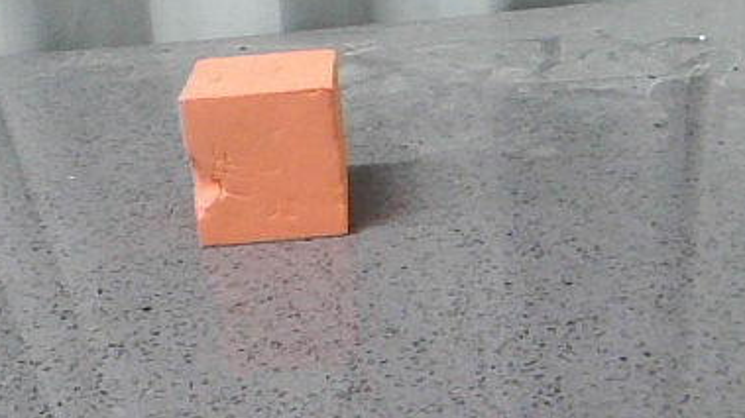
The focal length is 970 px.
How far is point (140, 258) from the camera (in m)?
0.39
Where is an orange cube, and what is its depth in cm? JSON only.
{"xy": [264, 130], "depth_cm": 36.7}
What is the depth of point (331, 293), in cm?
34.5
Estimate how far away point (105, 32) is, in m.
0.74
